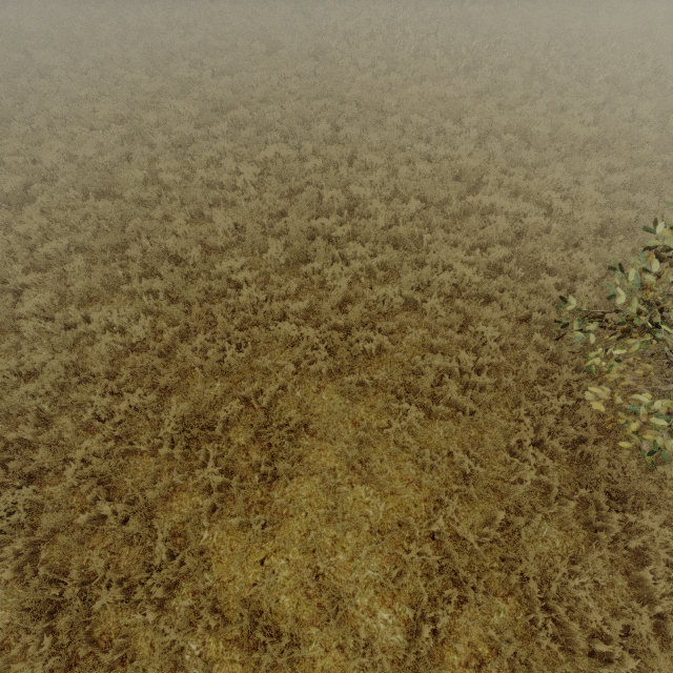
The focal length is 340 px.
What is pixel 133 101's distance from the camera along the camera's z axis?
1238 cm

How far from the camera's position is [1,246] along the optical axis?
328 inches

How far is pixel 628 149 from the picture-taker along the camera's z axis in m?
10.2

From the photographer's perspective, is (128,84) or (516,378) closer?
(516,378)

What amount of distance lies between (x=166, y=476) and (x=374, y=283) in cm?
559

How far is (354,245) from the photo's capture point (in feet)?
26.3

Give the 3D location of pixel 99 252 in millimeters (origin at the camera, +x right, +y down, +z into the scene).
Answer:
(-5753, -2028, 8164)

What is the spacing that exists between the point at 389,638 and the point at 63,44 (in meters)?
26.1

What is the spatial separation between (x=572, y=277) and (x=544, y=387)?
3.60 metres

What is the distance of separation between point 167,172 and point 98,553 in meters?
9.61

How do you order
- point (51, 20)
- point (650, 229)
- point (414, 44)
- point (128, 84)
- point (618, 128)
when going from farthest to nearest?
point (51, 20) → point (414, 44) → point (128, 84) → point (618, 128) → point (650, 229)

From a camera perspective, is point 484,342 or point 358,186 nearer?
point 484,342

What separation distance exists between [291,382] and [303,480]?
1660 millimetres

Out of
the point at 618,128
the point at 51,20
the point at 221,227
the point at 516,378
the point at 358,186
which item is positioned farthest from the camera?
the point at 51,20

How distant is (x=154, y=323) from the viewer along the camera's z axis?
730 centimetres

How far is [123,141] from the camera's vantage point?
1138 centimetres

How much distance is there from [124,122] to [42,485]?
13154 millimetres

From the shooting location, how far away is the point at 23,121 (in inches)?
493

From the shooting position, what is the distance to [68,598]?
4.27 m

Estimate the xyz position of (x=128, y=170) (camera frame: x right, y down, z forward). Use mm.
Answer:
(-6191, -4937, 10031)

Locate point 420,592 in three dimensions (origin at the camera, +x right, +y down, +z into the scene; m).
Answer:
(1.12, 3.44, 4.52)

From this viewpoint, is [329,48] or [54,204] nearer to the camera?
[54,204]

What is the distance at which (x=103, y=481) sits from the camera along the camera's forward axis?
5.29 metres
